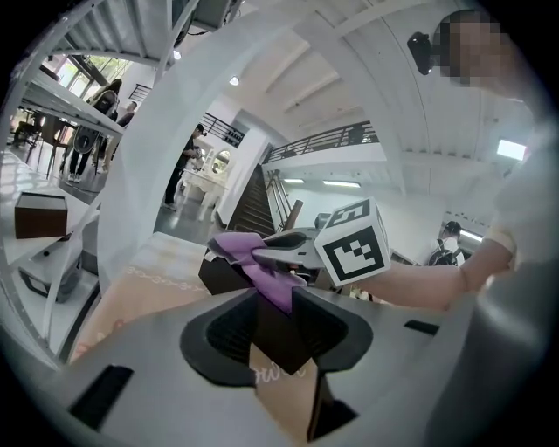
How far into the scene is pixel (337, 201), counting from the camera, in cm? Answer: Depth: 361.9 centimetres.
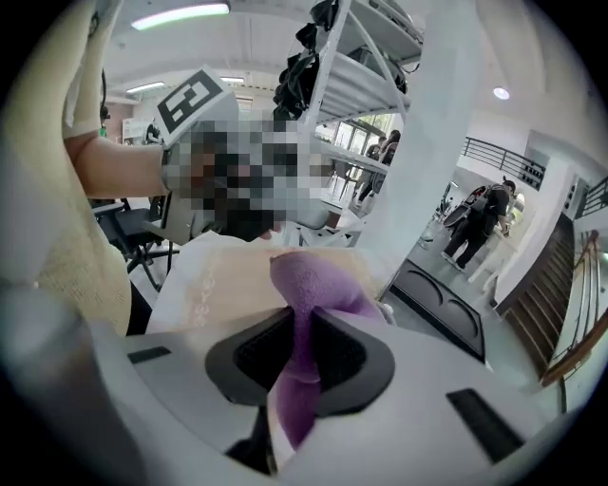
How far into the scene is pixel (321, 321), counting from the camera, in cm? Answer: Depth: 8.7 centimetres.
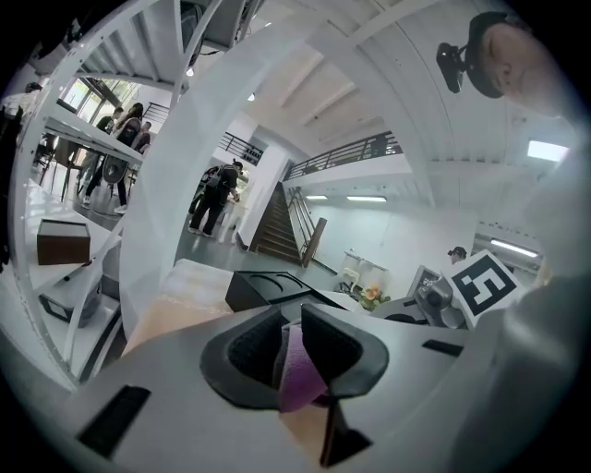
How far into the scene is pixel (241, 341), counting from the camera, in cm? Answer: Depth: 6.3 centimetres.
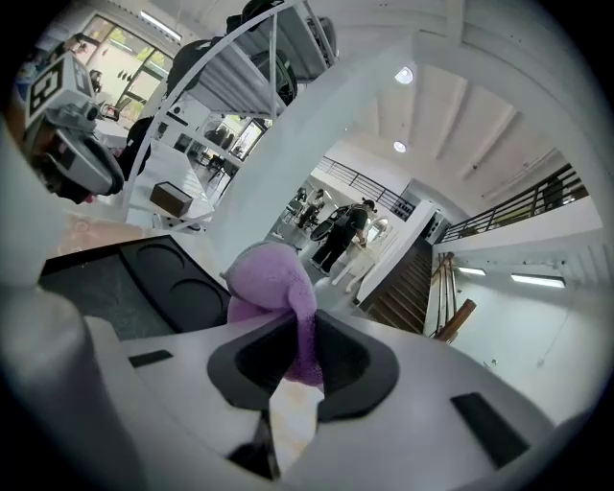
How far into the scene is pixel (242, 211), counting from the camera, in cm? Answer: Depth: 62.1 centimetres.
